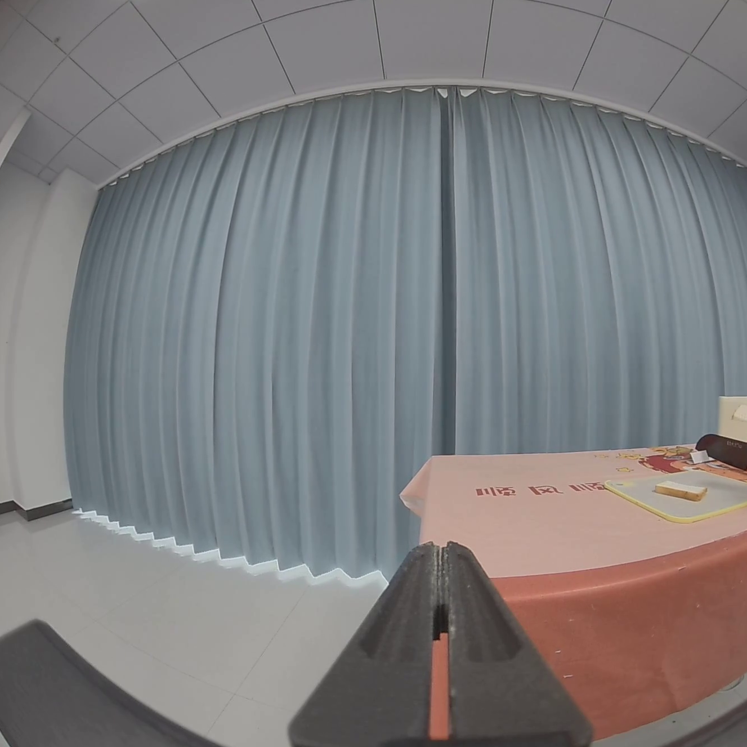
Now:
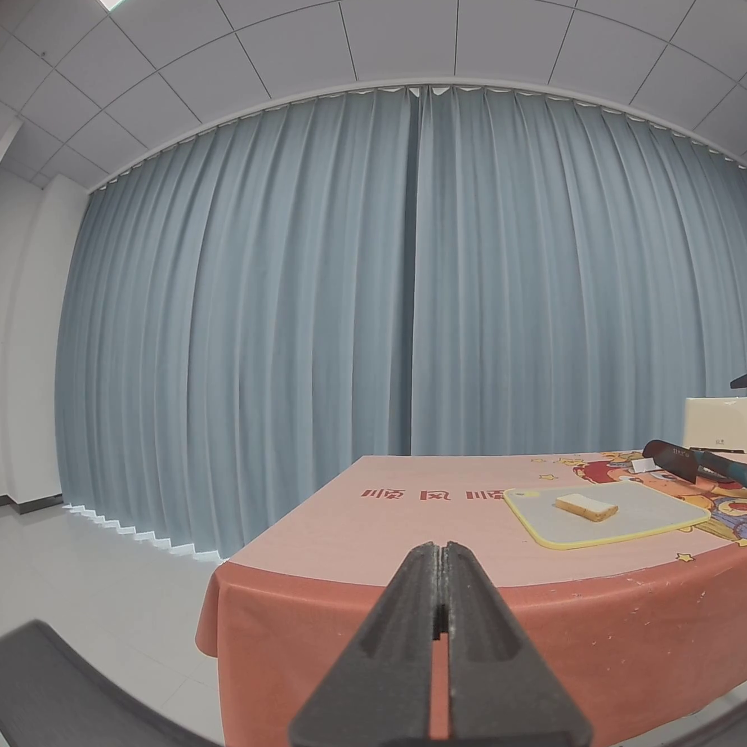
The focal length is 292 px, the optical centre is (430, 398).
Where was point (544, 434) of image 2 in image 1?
[580, 432]
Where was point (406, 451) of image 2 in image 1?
[450, 451]
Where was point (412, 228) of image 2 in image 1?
[449, 229]
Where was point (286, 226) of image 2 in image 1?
[318, 223]
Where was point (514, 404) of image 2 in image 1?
[552, 403]
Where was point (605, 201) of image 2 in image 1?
[631, 207]
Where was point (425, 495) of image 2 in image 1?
[535, 491]
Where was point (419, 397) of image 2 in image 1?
[462, 397]
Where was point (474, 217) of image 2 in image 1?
[510, 220]
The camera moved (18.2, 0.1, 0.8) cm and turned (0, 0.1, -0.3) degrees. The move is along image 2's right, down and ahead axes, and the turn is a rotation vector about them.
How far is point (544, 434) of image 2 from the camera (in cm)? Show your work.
In image 1: (580, 432)
Lens distortion: too large to triangulate
Depth by eye: about 125.4 cm
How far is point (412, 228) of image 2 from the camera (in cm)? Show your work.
In image 1: (449, 229)
Lens distortion: too large to triangulate
Depth by eye: about 127.8 cm
